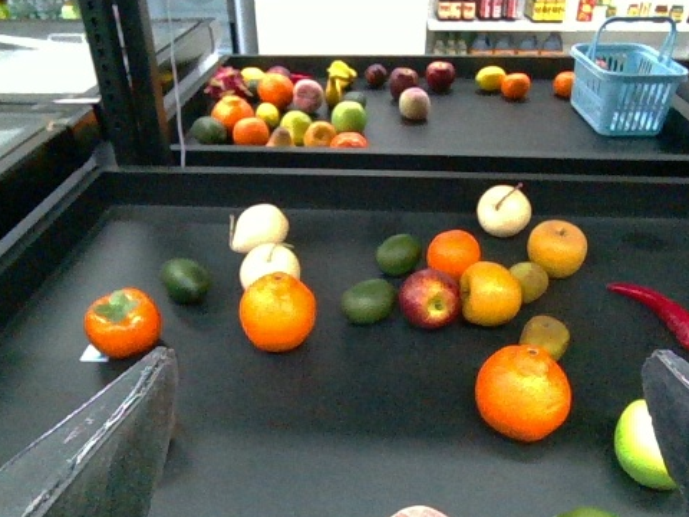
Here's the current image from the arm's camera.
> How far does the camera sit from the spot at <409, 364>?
28.0 in.
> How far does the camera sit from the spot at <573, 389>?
26.2 in.
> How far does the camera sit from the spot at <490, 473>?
22.6 in.
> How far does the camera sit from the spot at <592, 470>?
22.5 in.
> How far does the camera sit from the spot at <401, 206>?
41.2 in.
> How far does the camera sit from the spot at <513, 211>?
37.0 in.
